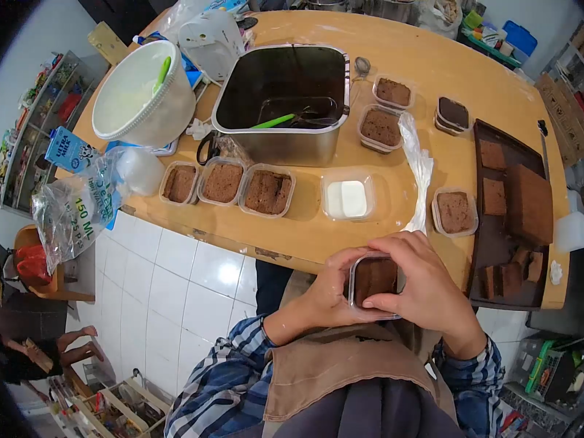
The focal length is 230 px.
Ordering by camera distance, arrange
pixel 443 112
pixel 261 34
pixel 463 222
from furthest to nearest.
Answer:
1. pixel 261 34
2. pixel 443 112
3. pixel 463 222

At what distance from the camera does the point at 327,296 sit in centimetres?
23.9

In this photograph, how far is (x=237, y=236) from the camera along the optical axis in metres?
0.36

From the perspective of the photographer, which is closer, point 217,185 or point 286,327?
point 286,327

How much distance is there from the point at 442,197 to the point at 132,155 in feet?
1.79

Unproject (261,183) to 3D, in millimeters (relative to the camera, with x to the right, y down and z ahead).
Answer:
(-46, -53, 334)

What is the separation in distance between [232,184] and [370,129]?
0.23 metres

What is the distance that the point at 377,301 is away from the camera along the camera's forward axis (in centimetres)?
22.3

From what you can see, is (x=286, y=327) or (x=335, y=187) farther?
(x=335, y=187)

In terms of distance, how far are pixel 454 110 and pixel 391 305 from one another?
1.191 ft

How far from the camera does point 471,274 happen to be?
0.898 feet

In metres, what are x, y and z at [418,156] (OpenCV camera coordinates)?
(0.184, -0.093, 0.281)

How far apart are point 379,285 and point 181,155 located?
43.0 cm

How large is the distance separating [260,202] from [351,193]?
0.463 ft

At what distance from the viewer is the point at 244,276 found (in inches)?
43.75

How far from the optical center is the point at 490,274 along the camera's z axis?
0.26m

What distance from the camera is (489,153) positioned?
0.30 m

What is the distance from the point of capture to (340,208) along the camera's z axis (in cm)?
34.1

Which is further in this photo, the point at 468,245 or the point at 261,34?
the point at 261,34

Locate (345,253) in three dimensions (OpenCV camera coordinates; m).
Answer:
(0.054, 0.035, 0.223)

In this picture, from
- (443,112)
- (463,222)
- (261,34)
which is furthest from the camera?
(261,34)

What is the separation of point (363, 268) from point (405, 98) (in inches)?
12.01

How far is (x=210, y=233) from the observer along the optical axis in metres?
0.37
